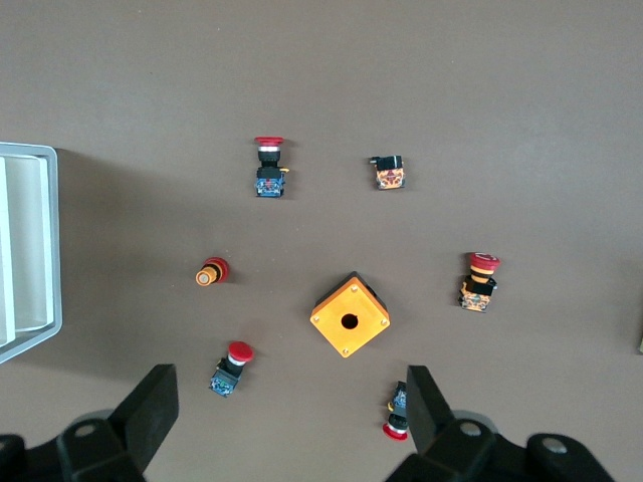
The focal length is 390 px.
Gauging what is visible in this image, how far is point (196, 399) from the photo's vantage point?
614 millimetres

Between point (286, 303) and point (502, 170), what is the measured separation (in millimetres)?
347

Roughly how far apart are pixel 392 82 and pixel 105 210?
0.442 meters

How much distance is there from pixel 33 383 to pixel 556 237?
83.2cm

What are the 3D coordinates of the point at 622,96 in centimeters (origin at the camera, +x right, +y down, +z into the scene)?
(36.9, -18.4, 47.8)

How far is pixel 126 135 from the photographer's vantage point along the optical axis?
54.2cm

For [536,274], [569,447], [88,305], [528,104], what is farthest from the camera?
[88,305]

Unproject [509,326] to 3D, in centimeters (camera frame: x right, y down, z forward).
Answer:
(26.2, 11.5, 54.7)

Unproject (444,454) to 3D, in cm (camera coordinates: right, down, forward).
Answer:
(2.9, 5.1, 9.4)

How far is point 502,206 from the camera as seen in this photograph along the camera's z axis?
516mm

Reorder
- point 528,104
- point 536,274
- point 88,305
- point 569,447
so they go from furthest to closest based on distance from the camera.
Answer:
point 88,305
point 536,274
point 528,104
point 569,447

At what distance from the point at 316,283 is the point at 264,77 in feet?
0.945

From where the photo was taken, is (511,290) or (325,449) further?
(325,449)

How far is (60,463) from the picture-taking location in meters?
0.095

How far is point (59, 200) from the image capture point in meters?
0.570

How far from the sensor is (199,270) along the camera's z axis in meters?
0.572

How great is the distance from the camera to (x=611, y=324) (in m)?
0.534

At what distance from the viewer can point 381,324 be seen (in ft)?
1.630

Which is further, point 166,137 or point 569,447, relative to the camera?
point 166,137

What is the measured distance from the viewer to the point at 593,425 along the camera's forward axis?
1.851 ft

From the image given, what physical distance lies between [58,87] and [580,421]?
2.902 feet

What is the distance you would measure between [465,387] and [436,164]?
0.326 metres
